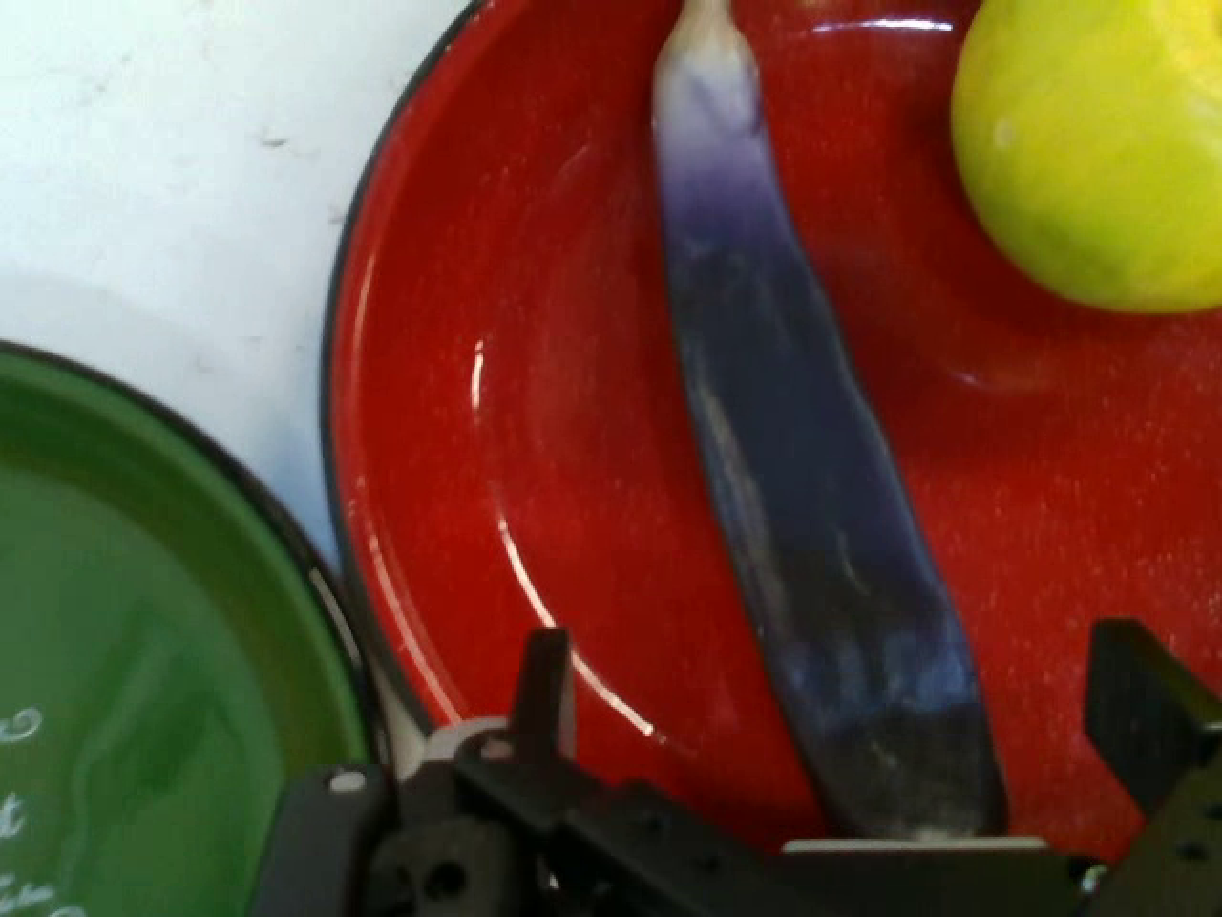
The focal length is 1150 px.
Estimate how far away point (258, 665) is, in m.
0.252
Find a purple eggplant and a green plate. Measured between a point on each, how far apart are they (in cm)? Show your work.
Purple eggplant: pixel (820, 553), depth: about 22.3 cm
Green plate: pixel (132, 629), depth: about 26.3 cm
Offset across the image: about 15.0 cm
Depth offset = 26.3 - 22.3 = 4.0 cm
Straight-line distance = sqrt(offset across the image^2 + depth offset^2) = sqrt(15.0^2 + 4.0^2) = 15.5 cm
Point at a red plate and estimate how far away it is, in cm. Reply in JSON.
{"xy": [499, 537], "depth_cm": 26.1}
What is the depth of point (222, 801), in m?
0.257
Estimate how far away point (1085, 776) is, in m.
0.253
